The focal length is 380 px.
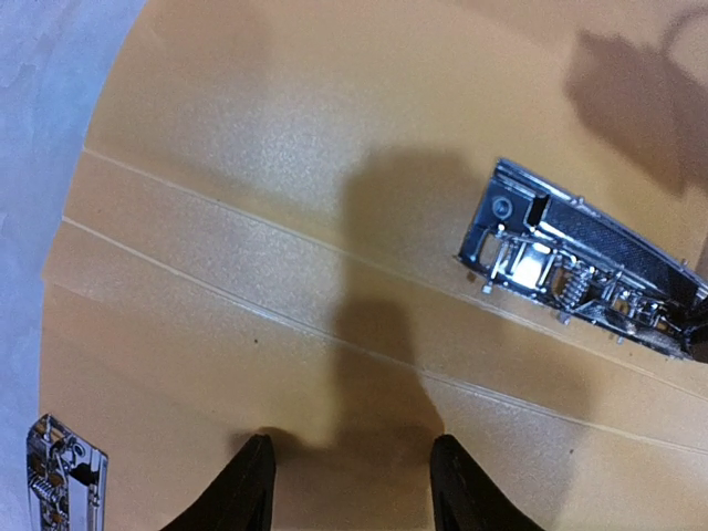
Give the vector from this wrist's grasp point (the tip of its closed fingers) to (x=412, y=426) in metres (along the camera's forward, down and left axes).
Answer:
(0.002, -0.008, -0.016)

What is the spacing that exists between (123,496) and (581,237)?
165 millimetres

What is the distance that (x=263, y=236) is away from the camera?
0.092m

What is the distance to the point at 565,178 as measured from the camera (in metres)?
0.090

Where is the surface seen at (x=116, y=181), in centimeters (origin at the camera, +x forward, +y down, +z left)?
(9.1, -2.2, 6.6)

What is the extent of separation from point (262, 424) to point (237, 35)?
0.355 ft

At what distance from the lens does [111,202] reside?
0.091m

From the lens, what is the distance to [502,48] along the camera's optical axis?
89mm

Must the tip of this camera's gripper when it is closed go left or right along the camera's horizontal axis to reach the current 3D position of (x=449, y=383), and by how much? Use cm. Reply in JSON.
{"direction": "right", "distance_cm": 2.6}

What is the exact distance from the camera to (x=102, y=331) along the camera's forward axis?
93 mm

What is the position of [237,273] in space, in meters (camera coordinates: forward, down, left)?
(0.092, 0.003, 0.029)

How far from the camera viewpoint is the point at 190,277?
92 mm

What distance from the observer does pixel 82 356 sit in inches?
3.68

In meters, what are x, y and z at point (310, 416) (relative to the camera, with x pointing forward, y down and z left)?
(0.094, 0.042, 0.011)

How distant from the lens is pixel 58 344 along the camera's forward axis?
0.306 ft

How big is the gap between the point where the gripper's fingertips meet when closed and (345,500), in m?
0.019

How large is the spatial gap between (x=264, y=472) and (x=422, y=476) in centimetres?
4.5

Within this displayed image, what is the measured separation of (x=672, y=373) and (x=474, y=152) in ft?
0.347

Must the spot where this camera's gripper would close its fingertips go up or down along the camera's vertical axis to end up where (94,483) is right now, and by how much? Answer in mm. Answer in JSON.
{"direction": "down", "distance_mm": 27}

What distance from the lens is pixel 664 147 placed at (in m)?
0.090

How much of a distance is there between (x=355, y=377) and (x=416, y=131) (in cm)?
6.5
